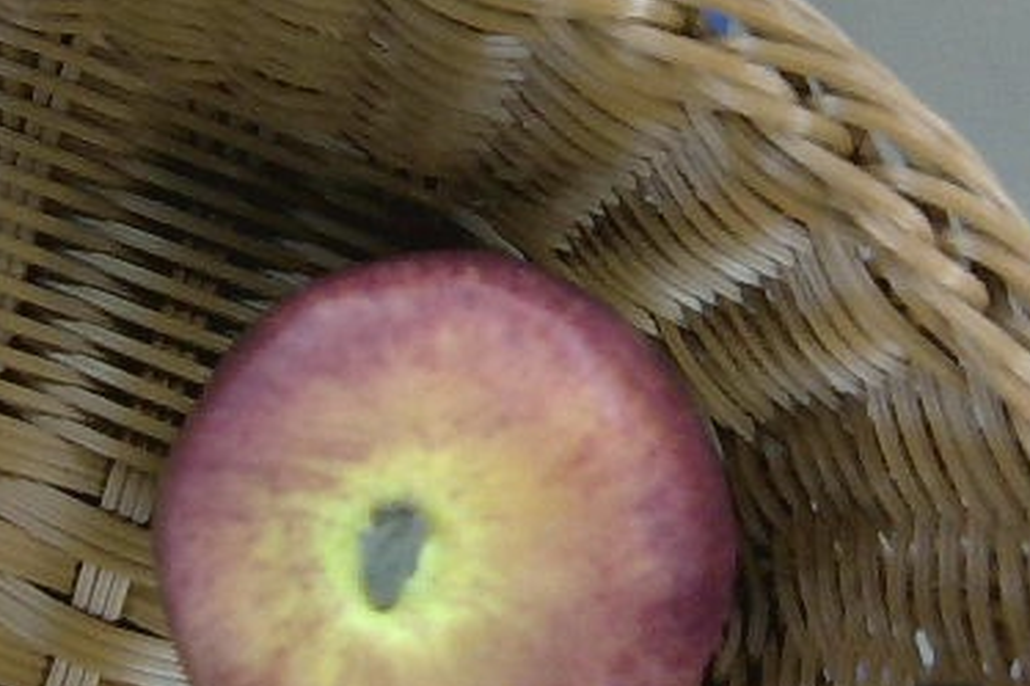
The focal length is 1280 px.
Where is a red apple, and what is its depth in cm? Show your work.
Position in the image: (447, 544)
Opposite edges: (181, 645), (712, 446)
Apparent size = sqrt((712 - 181)^2 + (645 - 446)^2) = 567 px
True size: about 7.5 cm
Distance from the camera = focal length * true size / apparent size = 1280 * 7.5 / 567 = 16.9 cm
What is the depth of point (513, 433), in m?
0.163
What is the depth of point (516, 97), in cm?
18.3
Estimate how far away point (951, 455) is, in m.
0.170
